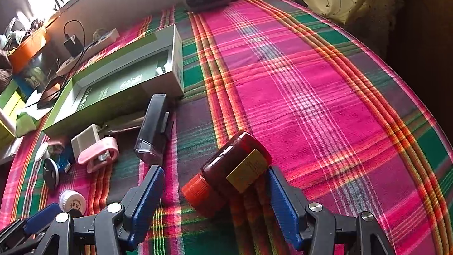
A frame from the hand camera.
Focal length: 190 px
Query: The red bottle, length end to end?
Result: 6cm
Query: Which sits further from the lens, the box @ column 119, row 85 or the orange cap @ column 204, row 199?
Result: the box
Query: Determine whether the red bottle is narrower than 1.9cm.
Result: nope
